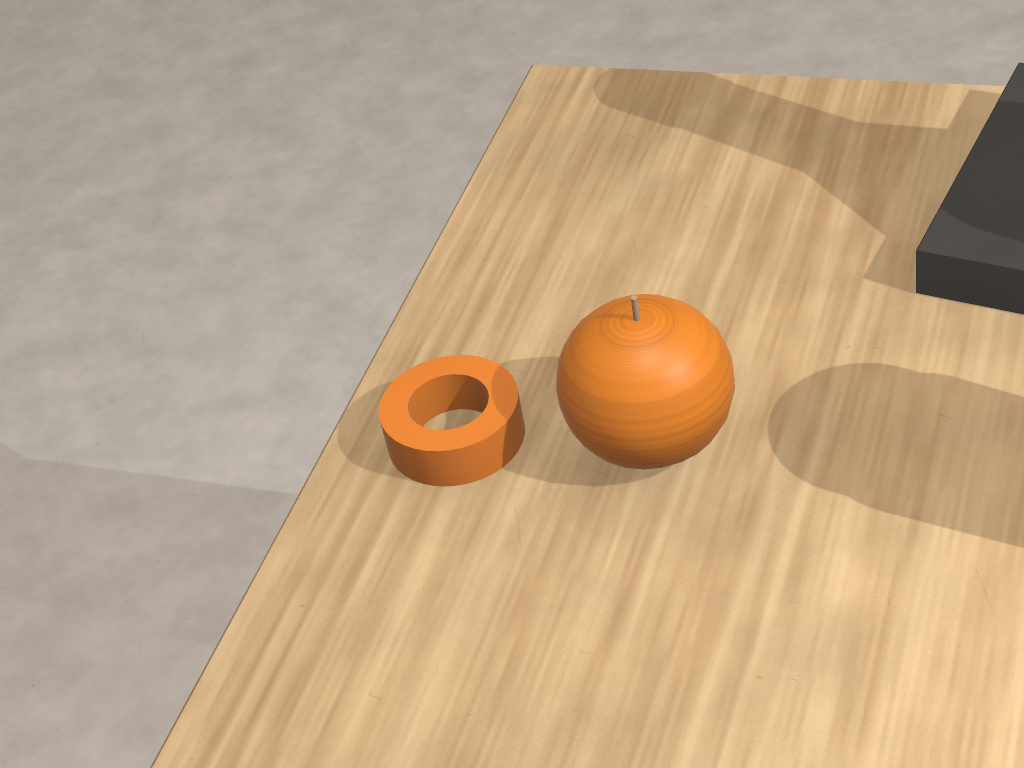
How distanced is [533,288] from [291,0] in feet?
6.79

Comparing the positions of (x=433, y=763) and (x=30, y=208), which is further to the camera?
(x=30, y=208)

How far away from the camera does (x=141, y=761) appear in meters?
1.69

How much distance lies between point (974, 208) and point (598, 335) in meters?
0.18

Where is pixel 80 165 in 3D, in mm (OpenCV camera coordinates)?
(-595, -301, 2482)

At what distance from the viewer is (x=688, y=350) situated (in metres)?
0.65

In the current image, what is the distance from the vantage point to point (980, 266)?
71.1cm

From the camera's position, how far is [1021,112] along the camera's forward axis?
77.8 cm

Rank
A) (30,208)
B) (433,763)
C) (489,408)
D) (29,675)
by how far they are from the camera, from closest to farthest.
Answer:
1. (433,763)
2. (489,408)
3. (29,675)
4. (30,208)

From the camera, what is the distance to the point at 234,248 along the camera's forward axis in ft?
7.49

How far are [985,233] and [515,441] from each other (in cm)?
20.7

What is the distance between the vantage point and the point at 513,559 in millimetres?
659

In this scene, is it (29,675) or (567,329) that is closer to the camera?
(567,329)

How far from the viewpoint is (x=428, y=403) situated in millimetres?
717

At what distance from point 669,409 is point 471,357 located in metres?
0.11

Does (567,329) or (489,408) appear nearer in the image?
(489,408)

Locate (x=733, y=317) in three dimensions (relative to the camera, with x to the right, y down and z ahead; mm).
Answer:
(91, -27, 742)

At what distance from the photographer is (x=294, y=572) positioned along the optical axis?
67.1 centimetres

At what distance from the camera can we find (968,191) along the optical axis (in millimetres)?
743

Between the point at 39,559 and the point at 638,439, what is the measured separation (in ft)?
4.55

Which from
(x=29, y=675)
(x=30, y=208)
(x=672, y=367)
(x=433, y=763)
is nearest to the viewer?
(x=433, y=763)

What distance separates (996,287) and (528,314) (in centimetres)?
19.2

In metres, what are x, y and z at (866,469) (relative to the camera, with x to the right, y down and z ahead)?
(0.131, 0.032, 0.667)
